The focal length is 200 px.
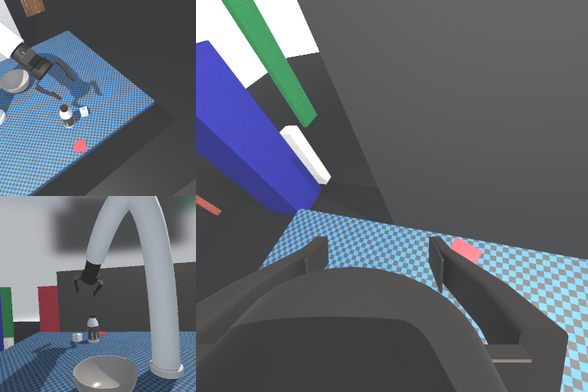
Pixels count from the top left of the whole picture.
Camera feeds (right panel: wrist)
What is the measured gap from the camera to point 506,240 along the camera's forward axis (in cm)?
101.1

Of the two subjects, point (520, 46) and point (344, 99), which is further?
point (344, 99)

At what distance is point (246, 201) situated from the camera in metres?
1.94

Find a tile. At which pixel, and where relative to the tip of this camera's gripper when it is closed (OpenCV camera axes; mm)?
(466, 250), offset (144, 57, 212)

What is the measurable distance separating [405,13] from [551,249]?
3.574 ft

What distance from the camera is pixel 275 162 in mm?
1339

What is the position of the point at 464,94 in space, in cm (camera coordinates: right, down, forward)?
(18.6, -25.7, 52.1)

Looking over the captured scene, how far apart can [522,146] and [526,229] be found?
473 millimetres

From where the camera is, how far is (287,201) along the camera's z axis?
4.830 feet

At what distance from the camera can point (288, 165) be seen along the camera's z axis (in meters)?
1.44

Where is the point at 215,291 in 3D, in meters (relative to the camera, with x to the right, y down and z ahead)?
(-1.220, 0.660, 1.412)

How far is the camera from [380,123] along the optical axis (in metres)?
0.67

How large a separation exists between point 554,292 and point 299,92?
2.82 m

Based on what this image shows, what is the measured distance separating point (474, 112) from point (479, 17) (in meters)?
0.20

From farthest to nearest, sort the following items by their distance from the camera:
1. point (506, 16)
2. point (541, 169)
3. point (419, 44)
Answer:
point (541, 169) > point (419, 44) > point (506, 16)

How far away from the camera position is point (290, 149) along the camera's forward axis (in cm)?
144.3

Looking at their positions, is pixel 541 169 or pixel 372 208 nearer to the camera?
pixel 541 169

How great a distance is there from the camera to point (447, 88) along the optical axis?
1.713ft
